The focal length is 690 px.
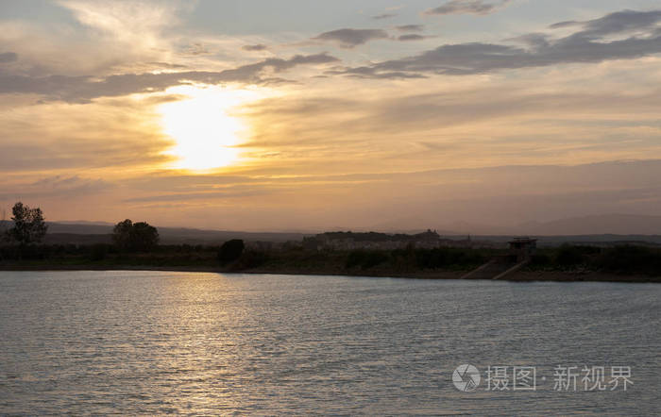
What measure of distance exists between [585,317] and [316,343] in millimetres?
25563

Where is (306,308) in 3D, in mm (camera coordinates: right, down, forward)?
(-2305, 9534, 65562)

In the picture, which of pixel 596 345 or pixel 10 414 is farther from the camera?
pixel 596 345

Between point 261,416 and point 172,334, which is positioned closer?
point 261,416

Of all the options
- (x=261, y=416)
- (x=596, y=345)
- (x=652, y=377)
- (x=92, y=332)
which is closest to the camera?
(x=261, y=416)

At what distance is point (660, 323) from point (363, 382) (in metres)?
31.8

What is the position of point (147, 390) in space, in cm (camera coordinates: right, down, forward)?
(-791, 787, 2964)

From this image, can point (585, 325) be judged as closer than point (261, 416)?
No

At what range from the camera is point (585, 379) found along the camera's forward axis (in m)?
30.9

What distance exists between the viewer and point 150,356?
38.4 metres

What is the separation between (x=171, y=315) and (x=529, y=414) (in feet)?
139

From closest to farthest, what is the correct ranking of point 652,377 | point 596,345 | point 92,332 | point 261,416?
point 261,416 → point 652,377 → point 596,345 → point 92,332

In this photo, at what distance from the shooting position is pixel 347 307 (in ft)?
218

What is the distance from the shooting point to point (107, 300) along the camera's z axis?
76.6 metres

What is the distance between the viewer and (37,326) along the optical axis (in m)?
52.8

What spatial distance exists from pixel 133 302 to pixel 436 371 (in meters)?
48.9

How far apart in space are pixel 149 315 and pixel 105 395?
1313 inches

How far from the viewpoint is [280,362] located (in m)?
35.7

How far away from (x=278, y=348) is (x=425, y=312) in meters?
22.6

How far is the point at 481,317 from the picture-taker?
55.9 m

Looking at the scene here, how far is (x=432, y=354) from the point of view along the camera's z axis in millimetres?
37906

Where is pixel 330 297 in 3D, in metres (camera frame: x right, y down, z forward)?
(-0.05, 10.17, 78.06)

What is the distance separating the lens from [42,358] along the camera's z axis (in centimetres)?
3753
